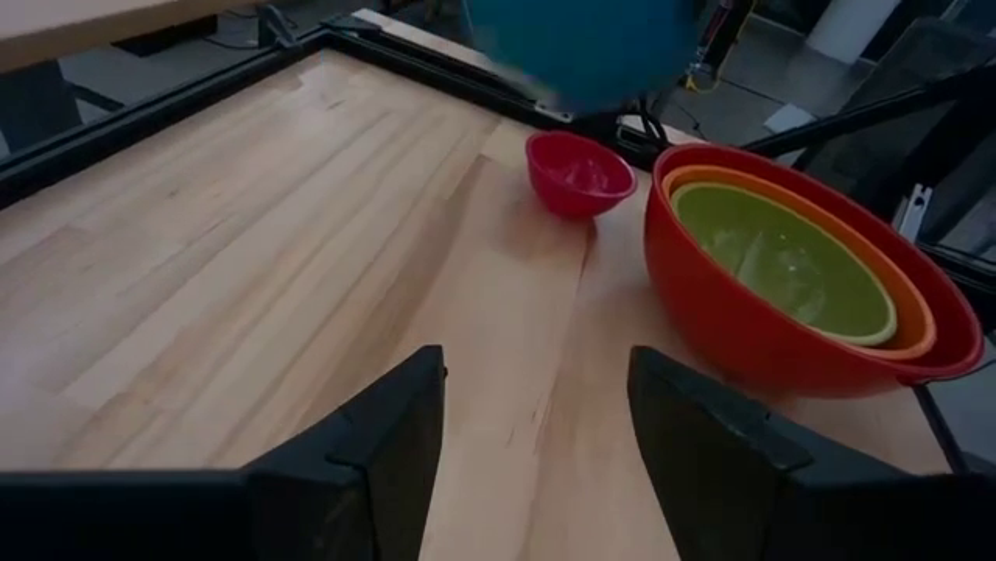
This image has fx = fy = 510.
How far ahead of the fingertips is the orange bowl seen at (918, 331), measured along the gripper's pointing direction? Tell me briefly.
23.1 centimeters from the fingertips.
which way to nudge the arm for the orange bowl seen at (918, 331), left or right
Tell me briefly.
Right, no doubt.
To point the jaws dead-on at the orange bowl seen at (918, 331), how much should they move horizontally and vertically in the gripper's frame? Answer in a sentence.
The gripper should go 29.0 centimeters to the right and 9.9 centimeters down.
